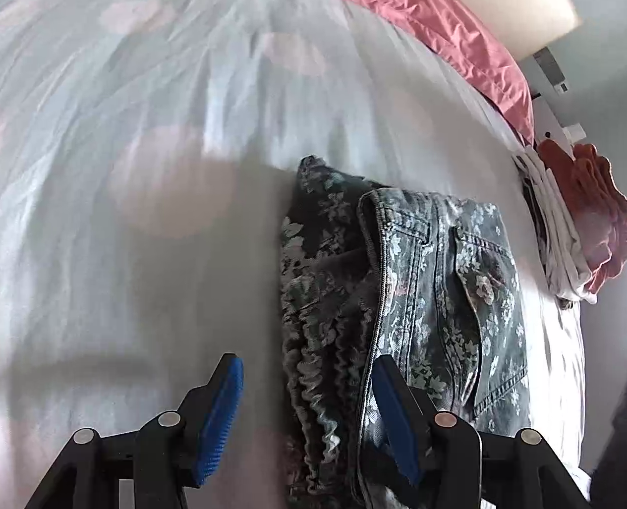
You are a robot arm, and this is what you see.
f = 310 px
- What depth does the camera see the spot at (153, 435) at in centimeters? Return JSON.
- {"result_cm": 6.2}
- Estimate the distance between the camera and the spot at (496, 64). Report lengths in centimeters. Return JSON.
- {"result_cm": 51.9}
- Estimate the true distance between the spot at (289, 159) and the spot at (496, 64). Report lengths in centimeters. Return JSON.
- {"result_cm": 67.9}
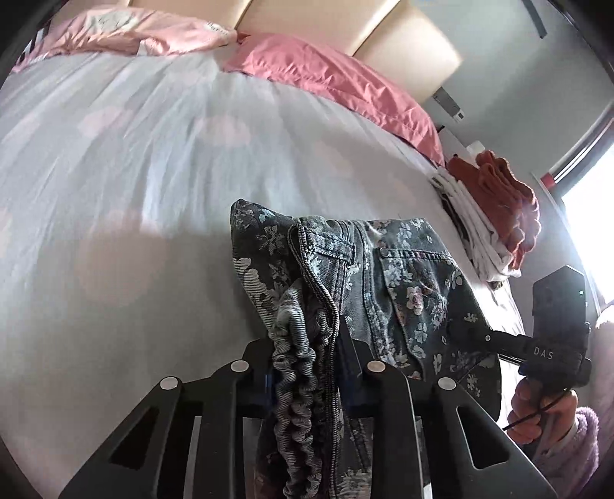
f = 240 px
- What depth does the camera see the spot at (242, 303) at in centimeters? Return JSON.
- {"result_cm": 14.8}
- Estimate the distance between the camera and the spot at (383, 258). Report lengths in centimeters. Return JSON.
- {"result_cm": 17.7}
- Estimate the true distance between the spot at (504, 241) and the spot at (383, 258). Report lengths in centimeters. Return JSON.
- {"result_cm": 38.7}
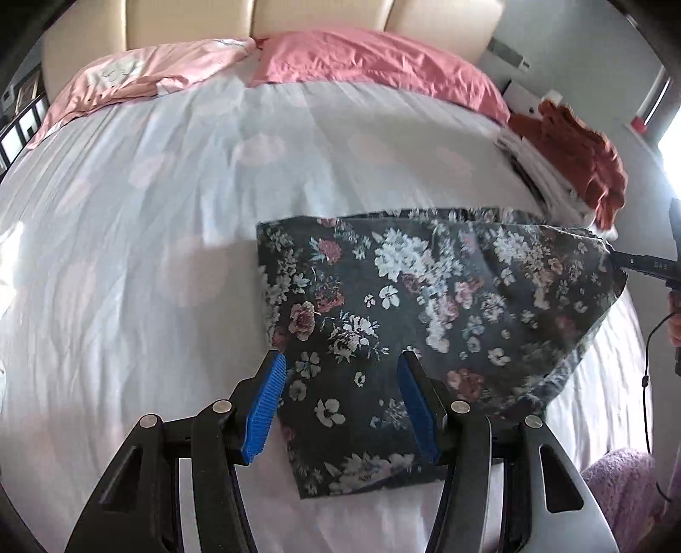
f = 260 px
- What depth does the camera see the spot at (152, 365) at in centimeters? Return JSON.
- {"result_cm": 16.1}
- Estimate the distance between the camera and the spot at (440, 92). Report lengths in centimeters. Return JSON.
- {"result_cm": 49.9}
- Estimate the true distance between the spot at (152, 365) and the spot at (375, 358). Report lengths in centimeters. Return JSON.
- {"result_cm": 17.2}
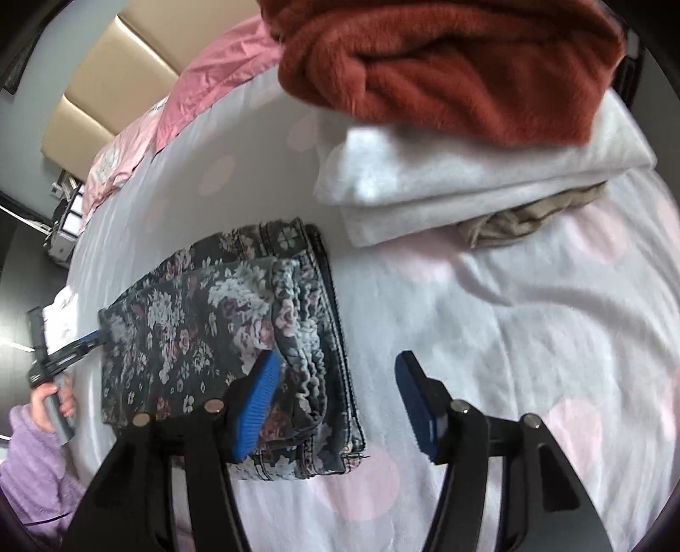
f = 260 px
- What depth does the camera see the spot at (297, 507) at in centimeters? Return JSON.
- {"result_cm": 15.3}
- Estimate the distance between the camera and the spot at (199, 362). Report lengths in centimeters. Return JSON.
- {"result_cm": 18.6}
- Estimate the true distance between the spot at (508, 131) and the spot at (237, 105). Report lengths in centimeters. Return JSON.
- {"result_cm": 47.6}
